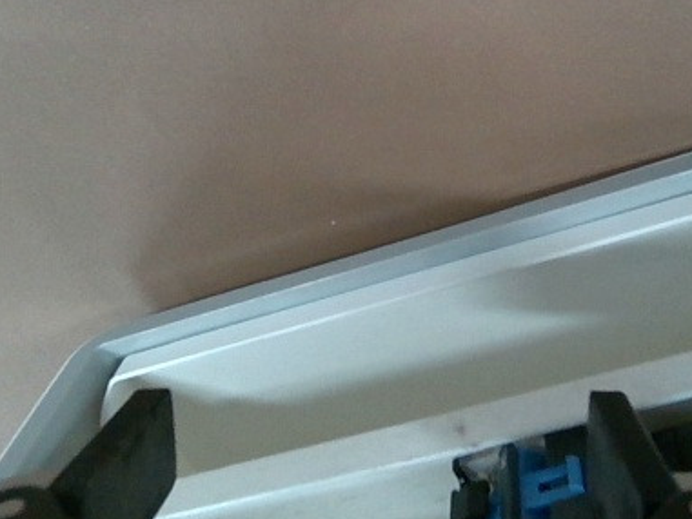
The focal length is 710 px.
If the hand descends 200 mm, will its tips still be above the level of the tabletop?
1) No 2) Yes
1) No
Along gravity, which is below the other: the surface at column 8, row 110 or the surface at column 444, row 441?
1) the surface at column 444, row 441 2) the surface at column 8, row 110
2) the surface at column 8, row 110
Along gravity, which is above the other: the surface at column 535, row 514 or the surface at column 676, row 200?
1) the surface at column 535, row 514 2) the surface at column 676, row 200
1) the surface at column 535, row 514
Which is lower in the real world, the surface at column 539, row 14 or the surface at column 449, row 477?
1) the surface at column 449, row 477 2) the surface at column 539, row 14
2) the surface at column 539, row 14
